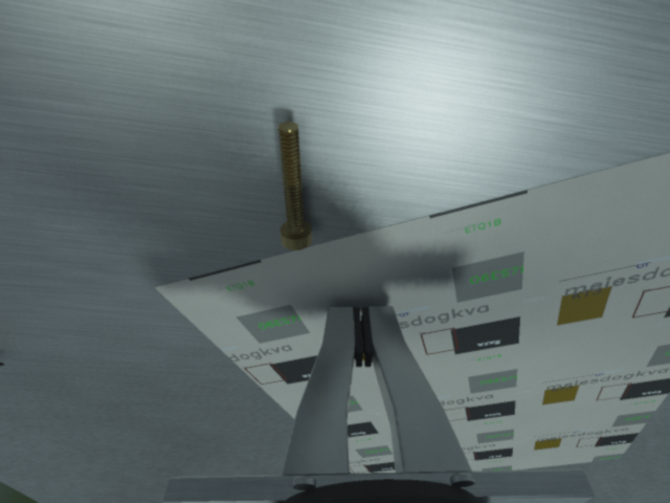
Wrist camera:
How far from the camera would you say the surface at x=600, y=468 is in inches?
11.7
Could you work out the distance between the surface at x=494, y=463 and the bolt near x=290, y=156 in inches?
12.2
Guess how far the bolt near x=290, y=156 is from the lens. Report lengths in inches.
3.3
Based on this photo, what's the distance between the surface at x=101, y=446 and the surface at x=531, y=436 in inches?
11.7
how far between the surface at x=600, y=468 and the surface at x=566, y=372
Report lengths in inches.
8.1
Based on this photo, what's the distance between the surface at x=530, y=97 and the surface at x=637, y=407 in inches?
8.9
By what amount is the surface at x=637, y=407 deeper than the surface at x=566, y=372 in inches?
1.2
